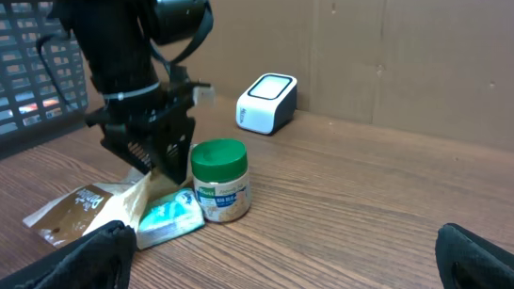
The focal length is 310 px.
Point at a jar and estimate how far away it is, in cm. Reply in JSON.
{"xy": [219, 155], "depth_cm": 35.6}
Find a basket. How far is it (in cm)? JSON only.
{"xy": [33, 118], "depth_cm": 53.9}
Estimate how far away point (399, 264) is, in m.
0.317
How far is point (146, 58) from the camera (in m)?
0.299
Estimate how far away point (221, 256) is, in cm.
32.7
